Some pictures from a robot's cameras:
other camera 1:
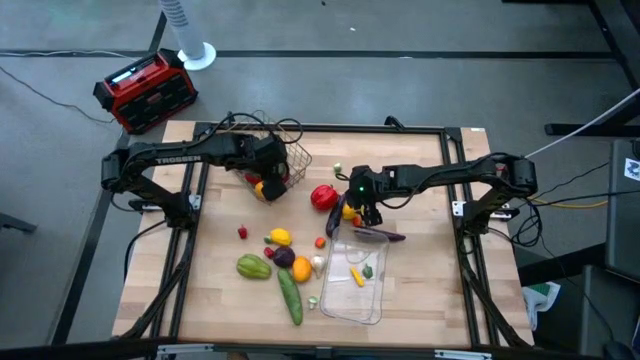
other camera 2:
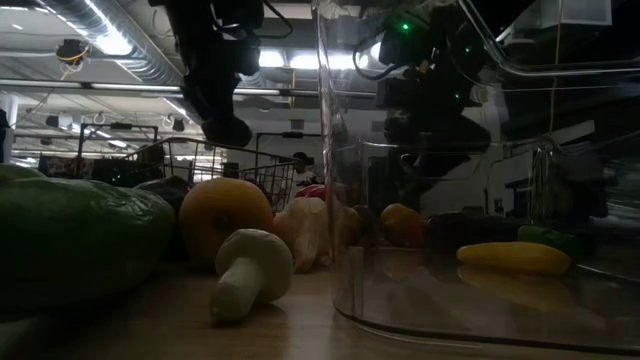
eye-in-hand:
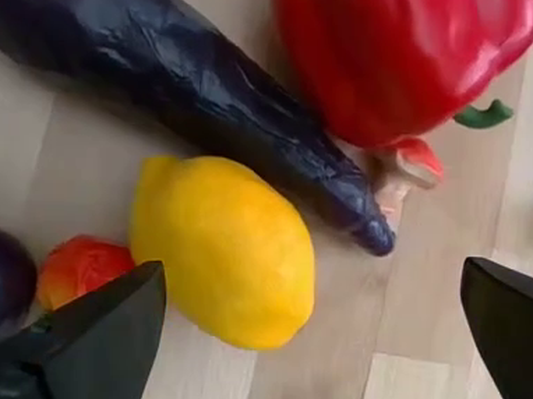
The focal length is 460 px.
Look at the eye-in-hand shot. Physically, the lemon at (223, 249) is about 0.070 meters in length.
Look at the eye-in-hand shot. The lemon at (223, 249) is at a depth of 0.130 meters.
